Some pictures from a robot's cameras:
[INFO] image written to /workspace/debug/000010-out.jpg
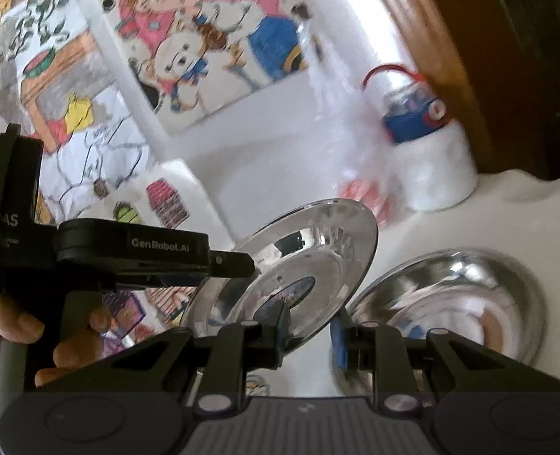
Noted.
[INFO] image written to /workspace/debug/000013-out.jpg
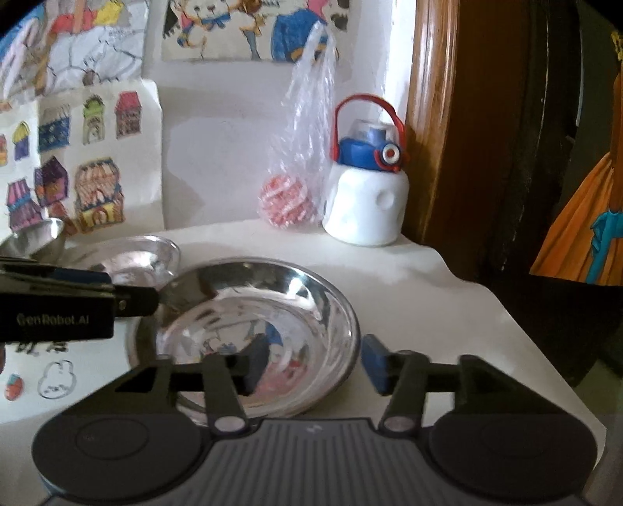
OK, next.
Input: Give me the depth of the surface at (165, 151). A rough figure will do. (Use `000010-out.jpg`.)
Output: 37 cm.
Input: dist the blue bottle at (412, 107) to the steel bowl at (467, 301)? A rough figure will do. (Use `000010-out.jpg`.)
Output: 24 cm.
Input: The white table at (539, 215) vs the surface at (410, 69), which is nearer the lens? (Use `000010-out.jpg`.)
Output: The white table at (539, 215).
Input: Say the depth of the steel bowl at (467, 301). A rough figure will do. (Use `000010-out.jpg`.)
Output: 22 cm.
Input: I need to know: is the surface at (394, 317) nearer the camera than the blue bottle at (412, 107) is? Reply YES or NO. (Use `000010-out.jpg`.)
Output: YES.
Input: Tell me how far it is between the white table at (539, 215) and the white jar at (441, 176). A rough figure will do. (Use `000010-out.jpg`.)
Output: 13 cm.
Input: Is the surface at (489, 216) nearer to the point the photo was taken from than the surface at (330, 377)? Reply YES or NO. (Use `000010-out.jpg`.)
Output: NO.
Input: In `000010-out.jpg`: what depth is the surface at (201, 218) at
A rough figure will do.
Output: 40 cm.
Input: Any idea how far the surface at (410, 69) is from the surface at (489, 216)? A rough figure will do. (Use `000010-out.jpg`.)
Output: 26 cm.
